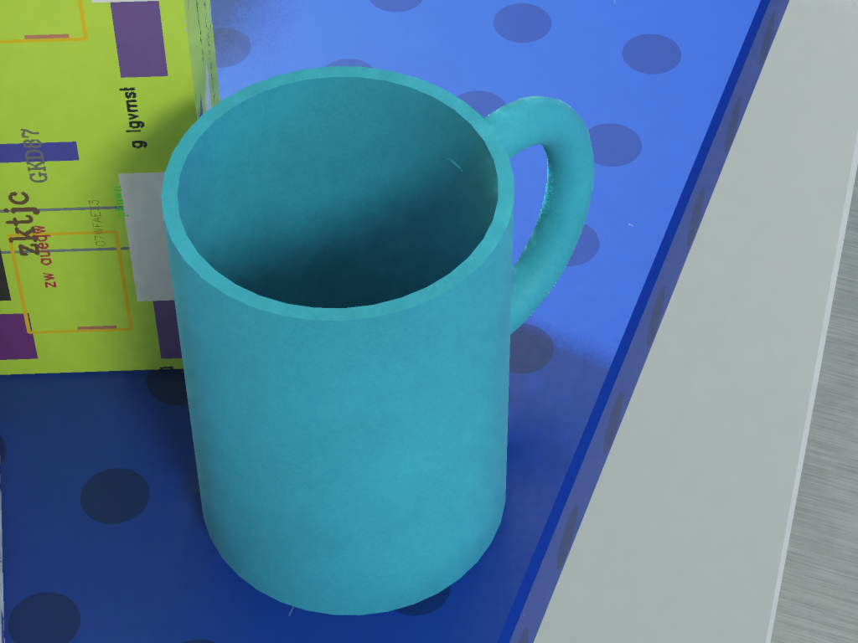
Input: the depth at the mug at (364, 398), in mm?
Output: 447 mm.
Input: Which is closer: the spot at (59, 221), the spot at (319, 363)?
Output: The spot at (319, 363).
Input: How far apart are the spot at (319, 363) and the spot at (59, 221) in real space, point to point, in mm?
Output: 93 mm.
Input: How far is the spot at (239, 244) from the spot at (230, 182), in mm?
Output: 19 mm.
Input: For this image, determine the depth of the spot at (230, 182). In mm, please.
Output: 479 mm.
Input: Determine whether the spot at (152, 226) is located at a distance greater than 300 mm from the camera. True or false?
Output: True.
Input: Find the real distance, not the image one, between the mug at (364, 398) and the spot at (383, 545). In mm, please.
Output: 48 mm.
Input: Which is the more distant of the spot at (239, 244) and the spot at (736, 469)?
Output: The spot at (736, 469).
